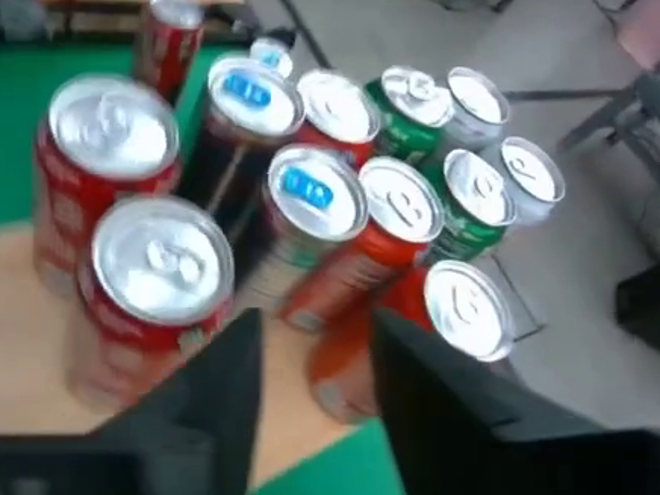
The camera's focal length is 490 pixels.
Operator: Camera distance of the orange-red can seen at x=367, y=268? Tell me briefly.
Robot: Estimated at 26.6 centimetres.
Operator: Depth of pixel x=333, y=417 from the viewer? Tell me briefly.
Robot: Approximately 32.2 centimetres.
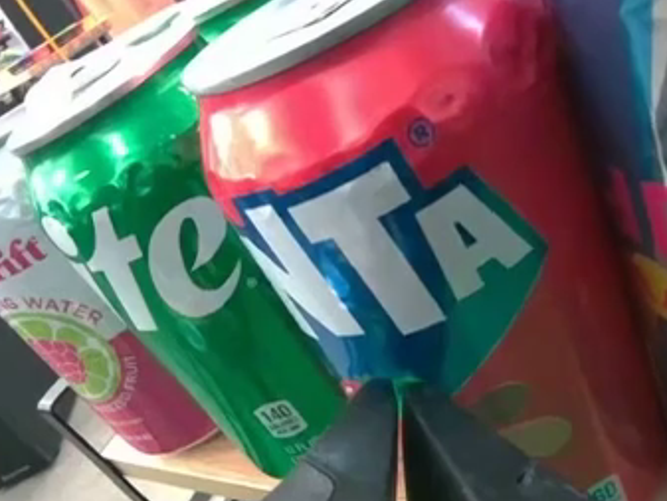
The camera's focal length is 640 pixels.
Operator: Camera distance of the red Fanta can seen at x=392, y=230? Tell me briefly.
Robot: Estimated at 9.2 centimetres.
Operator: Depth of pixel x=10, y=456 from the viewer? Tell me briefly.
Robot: Approximately 211.7 centimetres.
